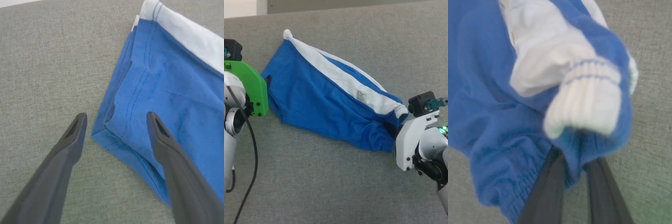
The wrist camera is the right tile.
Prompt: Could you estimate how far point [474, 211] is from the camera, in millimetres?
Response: about 117 mm

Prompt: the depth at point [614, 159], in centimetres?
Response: about 9.1 cm

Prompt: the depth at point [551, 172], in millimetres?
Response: about 66 mm

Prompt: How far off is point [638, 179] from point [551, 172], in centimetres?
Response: about 5.3 cm

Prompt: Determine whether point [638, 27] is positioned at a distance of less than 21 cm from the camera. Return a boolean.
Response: true

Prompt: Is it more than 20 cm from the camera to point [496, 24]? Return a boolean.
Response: false

